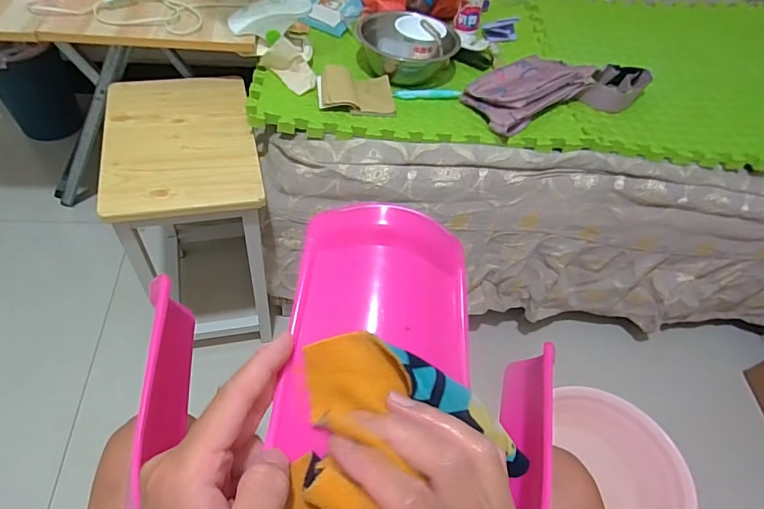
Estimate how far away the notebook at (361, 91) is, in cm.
78.9
